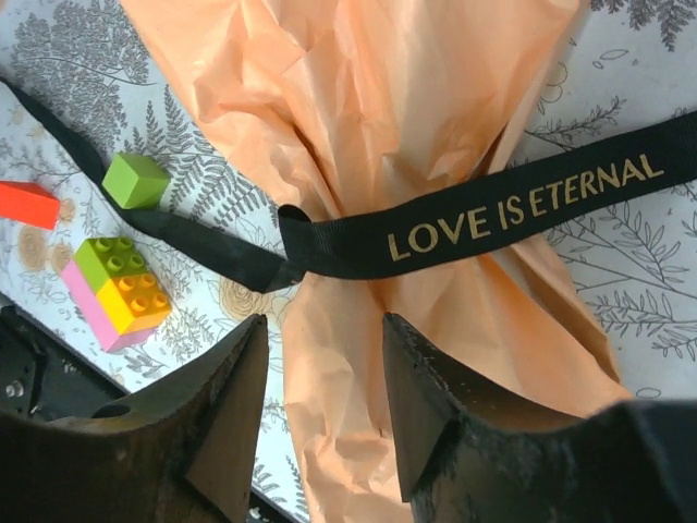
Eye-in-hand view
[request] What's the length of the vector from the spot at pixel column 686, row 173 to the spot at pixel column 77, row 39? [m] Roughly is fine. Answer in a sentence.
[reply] Between the spot at pixel column 686, row 173 and the spot at pixel column 77, row 39, the distance is 0.37 m.
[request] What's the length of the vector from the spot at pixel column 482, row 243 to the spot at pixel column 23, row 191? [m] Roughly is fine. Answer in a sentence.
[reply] Between the spot at pixel column 482, row 243 and the spot at pixel column 23, row 191, the distance is 0.34 m.
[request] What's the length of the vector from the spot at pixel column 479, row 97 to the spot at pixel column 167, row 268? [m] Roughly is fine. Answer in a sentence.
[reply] Between the spot at pixel column 479, row 97 and the spot at pixel column 167, row 268, the distance is 0.23 m.
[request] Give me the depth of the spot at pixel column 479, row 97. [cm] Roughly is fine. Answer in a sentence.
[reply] In camera coordinates, the spot at pixel column 479, row 97 has a depth of 15 cm.
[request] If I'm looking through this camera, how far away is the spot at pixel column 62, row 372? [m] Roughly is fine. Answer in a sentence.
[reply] The spot at pixel column 62, row 372 lies at roughly 0.36 m from the camera.
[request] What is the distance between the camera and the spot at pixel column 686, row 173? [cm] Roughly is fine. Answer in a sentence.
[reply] The distance between the lens and the spot at pixel column 686, row 173 is 18 cm.
